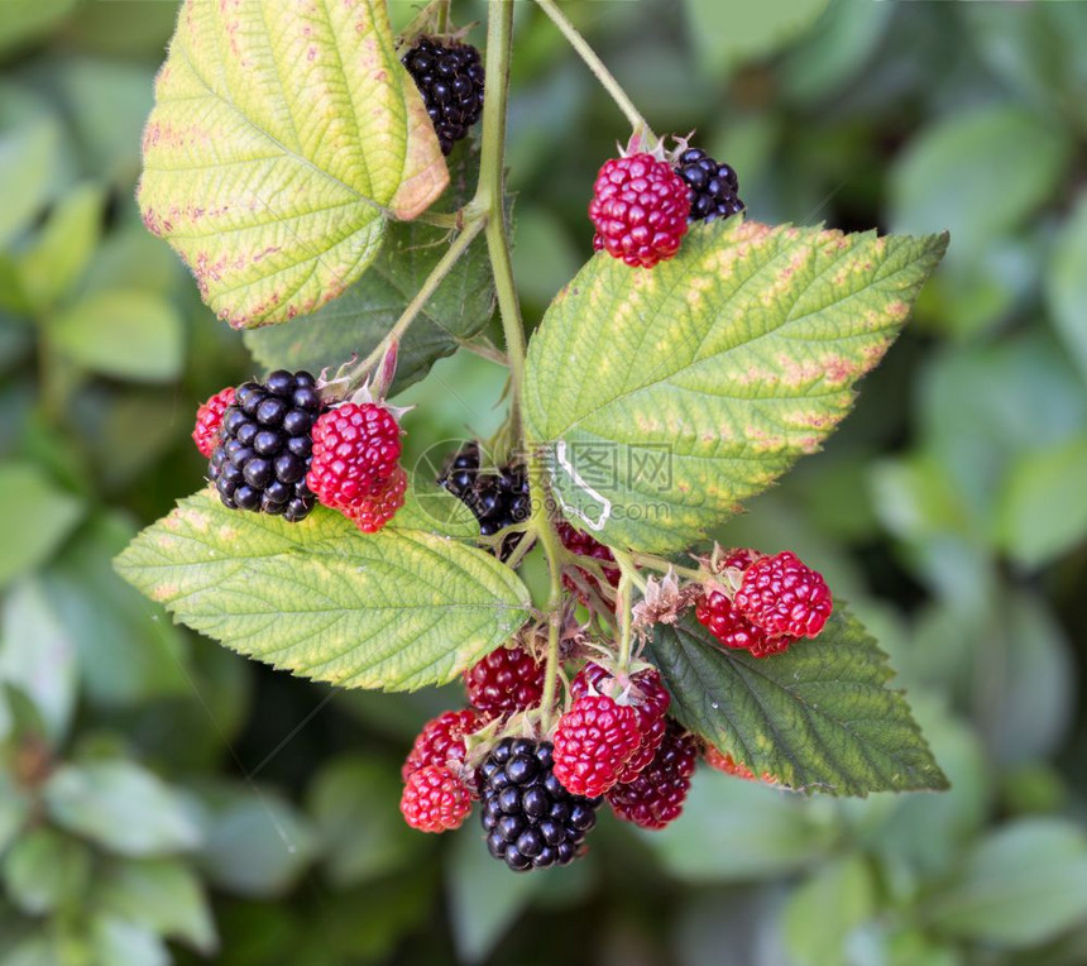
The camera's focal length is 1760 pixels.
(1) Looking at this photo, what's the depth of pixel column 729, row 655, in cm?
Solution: 27.0 centimeters
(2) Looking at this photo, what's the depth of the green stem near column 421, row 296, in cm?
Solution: 25.3 centimeters
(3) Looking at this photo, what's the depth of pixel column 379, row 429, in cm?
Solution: 24.4 centimeters
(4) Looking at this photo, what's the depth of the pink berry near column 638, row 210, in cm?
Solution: 24.0 centimeters
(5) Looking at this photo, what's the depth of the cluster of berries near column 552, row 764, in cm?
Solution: 26.0 centimeters
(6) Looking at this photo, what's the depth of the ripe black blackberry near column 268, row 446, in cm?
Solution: 24.7 centimeters
